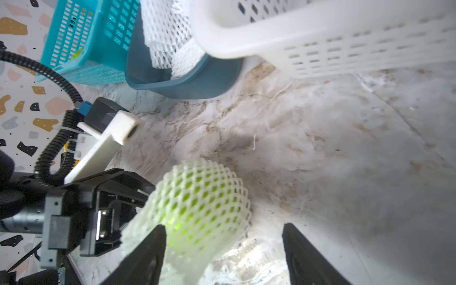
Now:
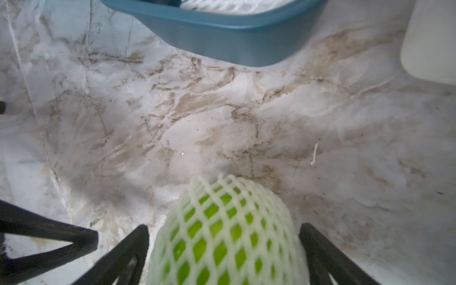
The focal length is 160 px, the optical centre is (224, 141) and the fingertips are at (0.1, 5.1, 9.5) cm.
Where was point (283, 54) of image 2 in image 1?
[225, 85]
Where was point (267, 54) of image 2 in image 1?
[214, 87]
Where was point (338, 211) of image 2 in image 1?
[274, 178]
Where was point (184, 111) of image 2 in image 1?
[181, 134]
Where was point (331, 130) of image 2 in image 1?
[262, 124]
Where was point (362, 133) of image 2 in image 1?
[280, 121]
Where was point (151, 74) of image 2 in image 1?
[164, 117]
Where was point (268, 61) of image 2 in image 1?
[217, 92]
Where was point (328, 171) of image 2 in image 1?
[264, 151]
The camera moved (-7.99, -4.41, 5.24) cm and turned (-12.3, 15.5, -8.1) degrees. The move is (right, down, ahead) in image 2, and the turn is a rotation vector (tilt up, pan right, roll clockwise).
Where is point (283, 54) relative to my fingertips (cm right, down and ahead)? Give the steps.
Same point in image 1: (225, 85)
Lens distortion: small
Corrected for the turn = (225, 85) rotated by (12.3, -15.5, 8.1) degrees = (190, 38)
Shift in x = 190 - 283 = -93 px
Pixels from centre = 190 - 224 = -34 px
Depth = (focal length · move right - pixels from centre · move ahead) / shift = (160 · (-7.99) - (-34) · 5.24) / (-93) = (-1278.4 - (-178.16)) / (-93) = -1100.24 / (-93) = 11.8 cm
Right of the camera ≈ 4.3 cm
Down from the camera ≈ -6.0 cm
From the fingertips = (right, down, depth) - fingertips = (4.3, -6.0, 11.8) - (0.1, 5.1, 9.5) = (4.2, -11.1, 2.3) cm
Would closing now pinch that exact spot? no
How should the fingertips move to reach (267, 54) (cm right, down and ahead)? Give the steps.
Same point in image 1: (214, 87)
Lens distortion: small
Corrected for the turn = (214, 87) rotated by (12.3, -15.5, 8.1) degrees = (177, 36)
Shift in x = 177 - 267 = -90 px
Pixels from centre = 177 - 224 = -47 px
Depth = (focal length · move right - pixels from centre · move ahead) / shift = (160 · (-7.99) - (-47) · 5.24) / (-90) = (-1278.4 - (-246.28)) / (-90) = -1032.12 / (-90) = 11.5 cm
Right of the camera ≈ 3.1 cm
Down from the camera ≈ -5.9 cm
From the fingertips = (right, down, depth) - fingertips = (3.1, -5.9, 11.5) - (0.1, 5.1, 9.5) = (3.0, -11.0, 2.0) cm
Would closing now pinch that exact spot? no
